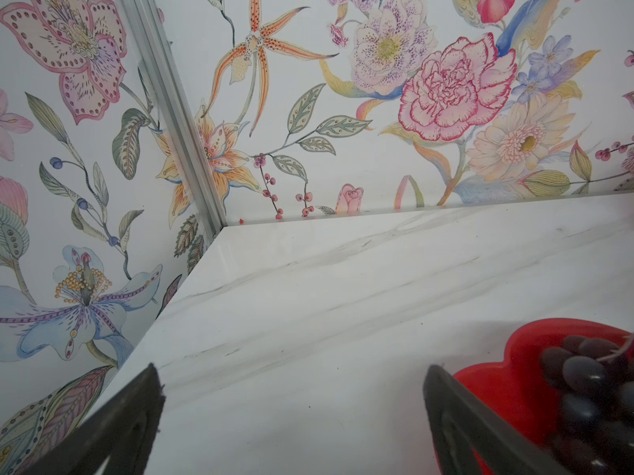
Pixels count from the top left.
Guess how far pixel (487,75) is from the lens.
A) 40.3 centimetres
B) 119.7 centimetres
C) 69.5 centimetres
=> A) 40.3 centimetres
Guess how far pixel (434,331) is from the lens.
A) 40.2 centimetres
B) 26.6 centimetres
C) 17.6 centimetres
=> B) 26.6 centimetres
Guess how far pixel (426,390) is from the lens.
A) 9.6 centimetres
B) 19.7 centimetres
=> A) 9.6 centimetres
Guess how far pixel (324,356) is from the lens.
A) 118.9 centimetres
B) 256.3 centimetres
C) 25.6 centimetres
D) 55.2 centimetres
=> C) 25.6 centimetres
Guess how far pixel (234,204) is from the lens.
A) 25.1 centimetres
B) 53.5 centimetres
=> B) 53.5 centimetres
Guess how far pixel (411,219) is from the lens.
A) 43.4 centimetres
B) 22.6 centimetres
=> A) 43.4 centimetres
